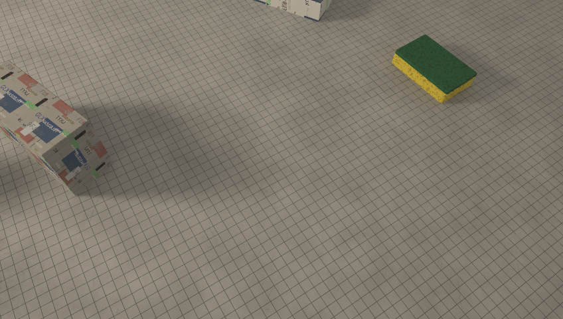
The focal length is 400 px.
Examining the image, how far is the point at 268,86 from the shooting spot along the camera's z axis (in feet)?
2.125

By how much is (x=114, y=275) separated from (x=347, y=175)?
0.324m

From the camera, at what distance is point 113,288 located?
467mm

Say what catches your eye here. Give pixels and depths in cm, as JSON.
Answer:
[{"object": "sponge", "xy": [433, 68], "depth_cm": 64.5}, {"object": "box", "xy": [50, 130], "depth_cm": 46.8}]

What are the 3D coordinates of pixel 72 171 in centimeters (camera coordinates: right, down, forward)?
(-26.1, 1.4, 50.0)

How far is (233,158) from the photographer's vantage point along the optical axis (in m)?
0.571

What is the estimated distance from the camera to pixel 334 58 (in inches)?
27.14

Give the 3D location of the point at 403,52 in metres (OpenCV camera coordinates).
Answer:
(0.201, -0.177, 0.663)

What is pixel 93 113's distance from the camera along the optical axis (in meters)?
0.605

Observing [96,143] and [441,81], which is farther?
[441,81]

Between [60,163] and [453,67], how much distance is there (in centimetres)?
58.6

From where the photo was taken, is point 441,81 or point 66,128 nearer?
point 66,128

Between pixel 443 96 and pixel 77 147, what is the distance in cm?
52.7

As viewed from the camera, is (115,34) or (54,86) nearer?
(54,86)

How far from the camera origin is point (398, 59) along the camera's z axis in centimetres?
66.9

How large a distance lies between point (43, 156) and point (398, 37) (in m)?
0.591

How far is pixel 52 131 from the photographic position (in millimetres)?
467

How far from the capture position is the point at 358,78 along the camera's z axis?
665mm
